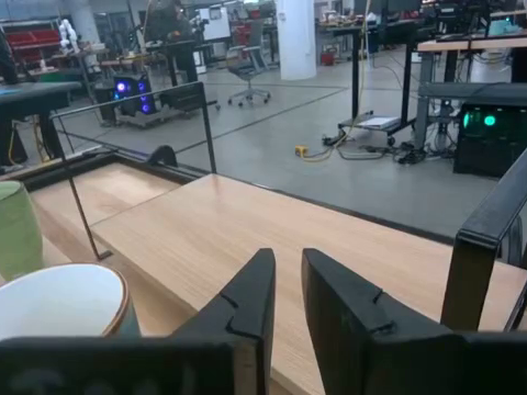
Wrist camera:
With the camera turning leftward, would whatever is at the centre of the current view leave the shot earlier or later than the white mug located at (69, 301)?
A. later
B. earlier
B
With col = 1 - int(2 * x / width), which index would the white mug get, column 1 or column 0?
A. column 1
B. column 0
A
